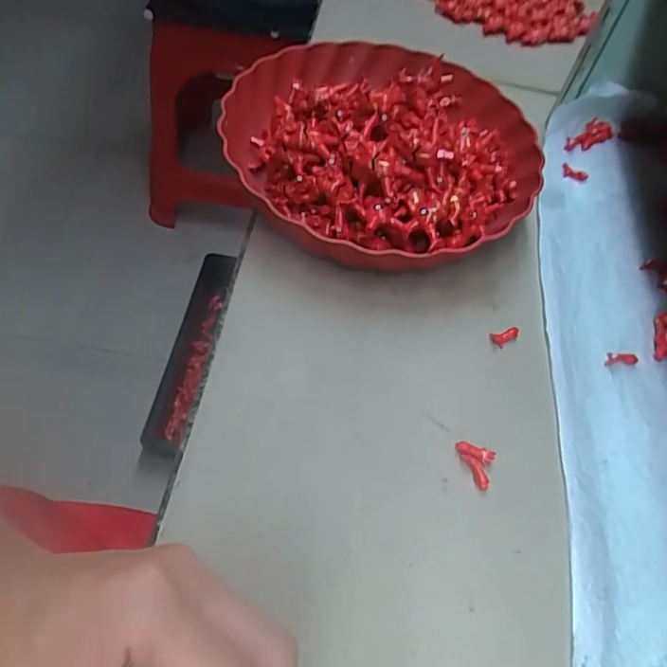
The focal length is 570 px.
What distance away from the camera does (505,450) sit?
0.348 metres

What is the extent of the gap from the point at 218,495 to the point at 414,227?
209 millimetres

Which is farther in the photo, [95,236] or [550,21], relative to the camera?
[95,236]

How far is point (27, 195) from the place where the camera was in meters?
1.444

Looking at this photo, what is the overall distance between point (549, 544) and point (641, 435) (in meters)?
0.090

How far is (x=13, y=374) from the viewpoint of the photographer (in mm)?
1179

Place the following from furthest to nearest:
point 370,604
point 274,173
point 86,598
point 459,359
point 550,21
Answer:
point 550,21, point 274,173, point 459,359, point 370,604, point 86,598

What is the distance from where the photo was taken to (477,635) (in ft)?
0.960

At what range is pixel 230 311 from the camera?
1.252 feet

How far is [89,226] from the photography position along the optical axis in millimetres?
1397

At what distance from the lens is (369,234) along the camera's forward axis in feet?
1.228

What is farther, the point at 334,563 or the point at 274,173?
the point at 274,173

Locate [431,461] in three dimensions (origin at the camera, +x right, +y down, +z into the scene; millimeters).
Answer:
(58, 76, 340)

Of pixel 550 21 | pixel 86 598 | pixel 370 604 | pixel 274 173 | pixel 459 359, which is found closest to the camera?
pixel 86 598

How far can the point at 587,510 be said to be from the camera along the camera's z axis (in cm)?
32.8

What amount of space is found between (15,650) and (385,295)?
0.293 meters

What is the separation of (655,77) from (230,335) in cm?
40.4

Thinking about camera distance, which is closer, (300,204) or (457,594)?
(457,594)

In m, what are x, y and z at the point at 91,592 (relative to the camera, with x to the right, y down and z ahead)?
(-0.075, 0.080, 0.177)

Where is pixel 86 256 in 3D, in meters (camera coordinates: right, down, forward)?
(-0.608, -0.190, 1.412)

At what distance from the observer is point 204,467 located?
1.049ft

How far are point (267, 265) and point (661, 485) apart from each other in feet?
0.922

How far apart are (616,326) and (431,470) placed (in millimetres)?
170
